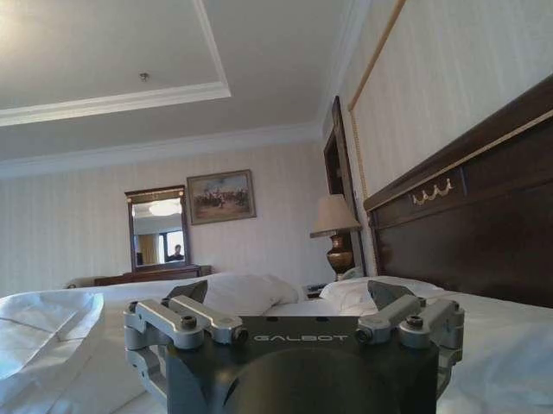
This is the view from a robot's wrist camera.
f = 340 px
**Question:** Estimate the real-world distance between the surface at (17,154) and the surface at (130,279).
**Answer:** 2.15 m

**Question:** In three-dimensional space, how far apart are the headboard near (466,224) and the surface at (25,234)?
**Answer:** 4.73 m

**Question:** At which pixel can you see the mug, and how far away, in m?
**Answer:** not found

